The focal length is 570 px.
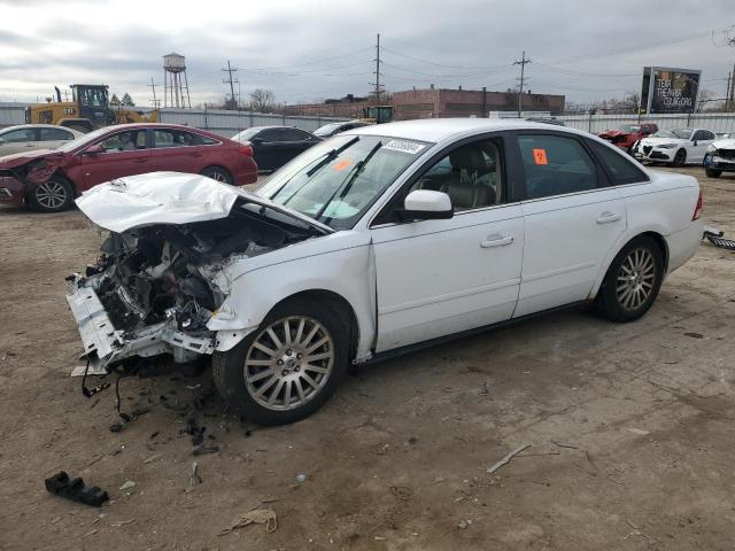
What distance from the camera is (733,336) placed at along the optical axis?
183 inches

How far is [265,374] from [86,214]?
4.85 ft

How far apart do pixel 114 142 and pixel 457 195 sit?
340 inches

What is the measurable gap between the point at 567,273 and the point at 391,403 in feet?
5.66

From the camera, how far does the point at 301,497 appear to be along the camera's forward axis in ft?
9.15

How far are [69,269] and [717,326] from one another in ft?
22.4

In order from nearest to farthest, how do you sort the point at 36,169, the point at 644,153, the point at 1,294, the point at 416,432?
the point at 416,432, the point at 1,294, the point at 36,169, the point at 644,153

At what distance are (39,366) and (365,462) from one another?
2671mm

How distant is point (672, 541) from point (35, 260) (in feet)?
24.6

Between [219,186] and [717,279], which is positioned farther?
[717,279]

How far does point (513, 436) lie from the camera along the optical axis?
10.7ft

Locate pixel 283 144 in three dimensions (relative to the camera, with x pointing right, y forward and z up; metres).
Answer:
(-2.35, 15.98, 3.66)

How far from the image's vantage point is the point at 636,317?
493 cm

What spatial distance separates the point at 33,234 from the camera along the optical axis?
8914mm

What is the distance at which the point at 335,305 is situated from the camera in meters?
3.43

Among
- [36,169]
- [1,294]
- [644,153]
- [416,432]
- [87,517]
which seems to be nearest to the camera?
[87,517]

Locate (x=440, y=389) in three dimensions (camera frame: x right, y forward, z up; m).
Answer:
(0.49, 3.82, -0.76)

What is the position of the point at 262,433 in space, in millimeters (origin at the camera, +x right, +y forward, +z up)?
(-610, 3328, -916)

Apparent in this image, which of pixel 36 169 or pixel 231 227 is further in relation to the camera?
pixel 36 169

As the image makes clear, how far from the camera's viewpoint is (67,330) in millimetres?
4887

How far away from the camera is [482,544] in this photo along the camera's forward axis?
2.46 m

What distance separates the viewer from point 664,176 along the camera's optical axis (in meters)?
4.99
